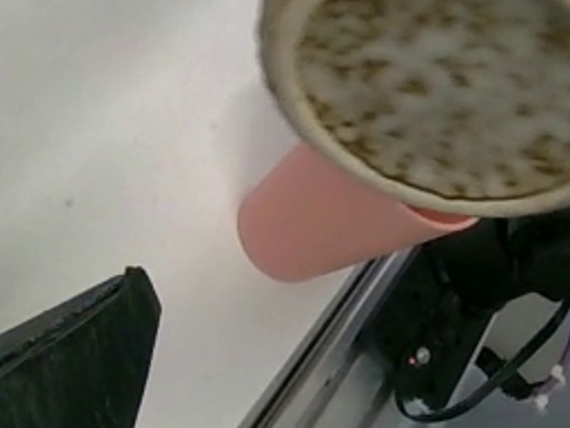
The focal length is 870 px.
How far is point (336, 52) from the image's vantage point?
132mm

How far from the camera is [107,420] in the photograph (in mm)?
136

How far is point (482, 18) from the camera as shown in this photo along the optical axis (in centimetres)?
11.9

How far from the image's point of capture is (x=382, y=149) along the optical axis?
0.146m

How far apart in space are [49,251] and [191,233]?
7.6 cm

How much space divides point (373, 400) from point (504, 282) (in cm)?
10.4

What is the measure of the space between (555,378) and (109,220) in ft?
1.054

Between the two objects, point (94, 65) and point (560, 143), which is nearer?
point (560, 143)

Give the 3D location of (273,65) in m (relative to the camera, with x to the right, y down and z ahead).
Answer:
(-0.001, -0.023, 0.135)

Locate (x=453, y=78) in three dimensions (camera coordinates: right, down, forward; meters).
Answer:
(0.026, -0.021, 0.130)

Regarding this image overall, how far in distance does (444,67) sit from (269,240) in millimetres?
347

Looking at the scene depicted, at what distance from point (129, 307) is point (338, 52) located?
0.052 metres

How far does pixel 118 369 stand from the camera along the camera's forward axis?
0.141 meters

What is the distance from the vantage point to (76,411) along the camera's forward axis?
125 millimetres

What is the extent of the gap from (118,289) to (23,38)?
35.3cm

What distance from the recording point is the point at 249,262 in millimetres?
491

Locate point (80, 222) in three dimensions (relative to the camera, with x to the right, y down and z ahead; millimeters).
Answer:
(-97, 4, 445)

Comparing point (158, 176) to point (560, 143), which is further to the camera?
point (158, 176)

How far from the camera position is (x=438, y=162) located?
145mm

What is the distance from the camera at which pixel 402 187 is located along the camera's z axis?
0.151 metres
